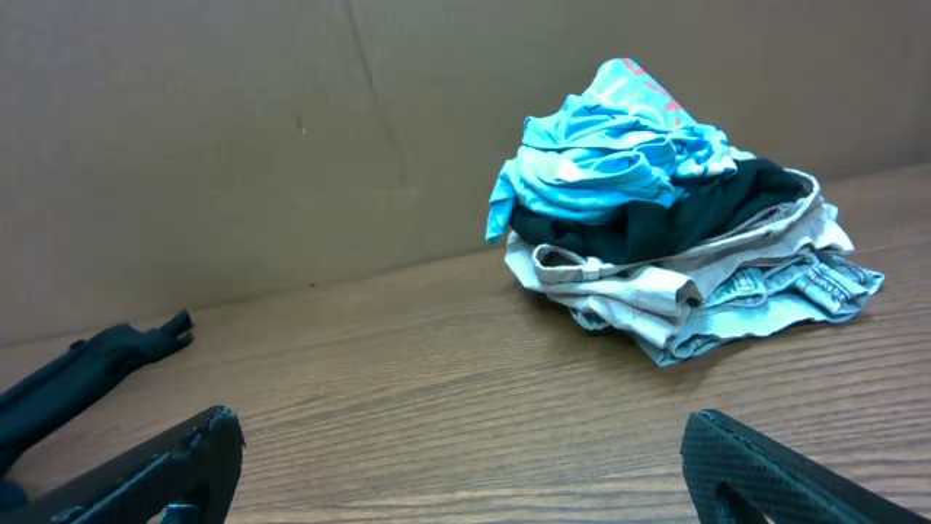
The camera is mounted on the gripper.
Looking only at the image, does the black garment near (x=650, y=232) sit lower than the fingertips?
no

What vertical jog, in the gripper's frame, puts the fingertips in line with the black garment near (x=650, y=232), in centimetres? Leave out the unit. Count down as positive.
5.2

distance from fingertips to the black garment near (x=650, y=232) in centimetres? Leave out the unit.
28.8

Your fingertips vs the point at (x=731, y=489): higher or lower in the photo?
higher

